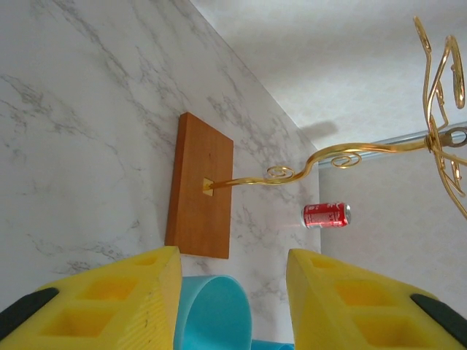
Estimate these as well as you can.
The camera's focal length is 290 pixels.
From the image, the width of the red can is estimated at 2.4 inches.
The true length of the red can, not its pixel size, is 4.8 inches.
From the viewpoint of this photo, the red can is 28.9 inches away.
